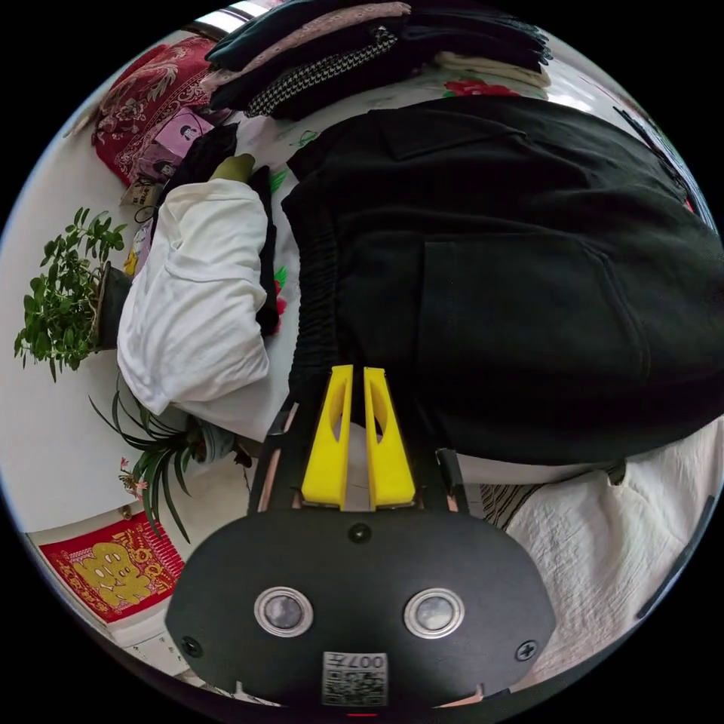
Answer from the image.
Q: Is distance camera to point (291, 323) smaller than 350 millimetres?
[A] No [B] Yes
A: B
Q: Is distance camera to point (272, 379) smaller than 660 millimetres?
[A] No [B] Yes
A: B
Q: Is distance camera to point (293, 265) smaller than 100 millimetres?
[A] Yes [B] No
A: B
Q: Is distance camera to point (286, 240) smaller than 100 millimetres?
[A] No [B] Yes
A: A
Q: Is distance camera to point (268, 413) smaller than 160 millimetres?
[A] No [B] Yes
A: A
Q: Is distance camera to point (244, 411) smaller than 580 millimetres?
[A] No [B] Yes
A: B
